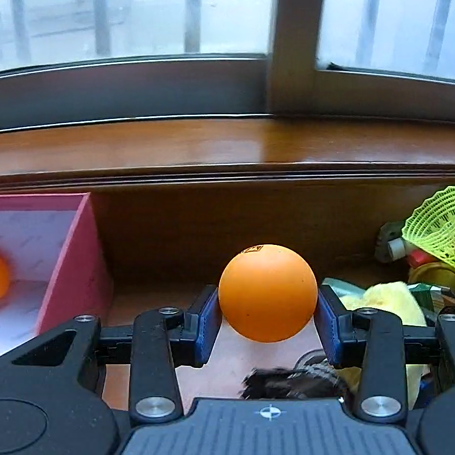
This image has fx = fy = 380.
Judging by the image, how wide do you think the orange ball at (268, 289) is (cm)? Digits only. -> 3.5
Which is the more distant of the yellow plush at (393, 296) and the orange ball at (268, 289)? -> yellow plush
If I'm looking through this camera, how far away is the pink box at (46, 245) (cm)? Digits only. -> 26.6
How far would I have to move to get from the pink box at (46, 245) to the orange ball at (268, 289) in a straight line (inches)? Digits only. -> 8.8
